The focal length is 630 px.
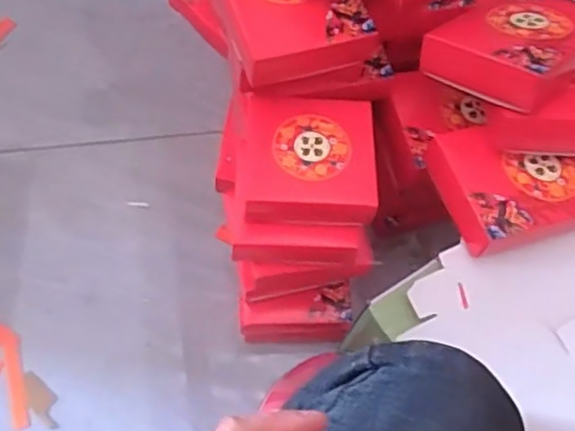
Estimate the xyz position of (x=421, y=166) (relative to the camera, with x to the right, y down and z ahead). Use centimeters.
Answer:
(14.8, -5.5, 69.2)

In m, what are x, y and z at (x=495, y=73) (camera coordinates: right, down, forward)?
(0.202, -0.139, 0.606)

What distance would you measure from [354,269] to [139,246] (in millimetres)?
310

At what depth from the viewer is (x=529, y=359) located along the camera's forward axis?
61.8 cm

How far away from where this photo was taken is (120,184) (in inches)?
33.95

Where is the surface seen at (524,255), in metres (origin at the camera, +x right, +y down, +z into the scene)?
(0.246, 0.042, 0.646)

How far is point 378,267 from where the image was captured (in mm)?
852

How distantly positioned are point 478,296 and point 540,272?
0.237 feet

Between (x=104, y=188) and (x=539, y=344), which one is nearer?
(x=539, y=344)

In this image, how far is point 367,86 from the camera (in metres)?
0.690

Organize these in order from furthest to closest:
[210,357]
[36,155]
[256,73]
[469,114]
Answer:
[36,155], [210,357], [469,114], [256,73]

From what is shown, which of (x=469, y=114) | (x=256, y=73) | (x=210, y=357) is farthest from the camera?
(x=210, y=357)

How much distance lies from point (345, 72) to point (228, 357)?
379 mm

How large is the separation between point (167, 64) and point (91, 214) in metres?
0.260

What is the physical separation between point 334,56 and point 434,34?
10.8cm

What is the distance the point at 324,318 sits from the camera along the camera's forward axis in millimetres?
742

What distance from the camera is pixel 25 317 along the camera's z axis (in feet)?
2.586

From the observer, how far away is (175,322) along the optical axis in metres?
0.810

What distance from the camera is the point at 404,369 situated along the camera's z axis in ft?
1.246

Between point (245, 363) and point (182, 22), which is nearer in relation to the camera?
point (245, 363)

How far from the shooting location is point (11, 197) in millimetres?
847

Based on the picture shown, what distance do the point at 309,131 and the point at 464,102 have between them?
0.206 metres

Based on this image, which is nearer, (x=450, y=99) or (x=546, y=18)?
(x=546, y=18)
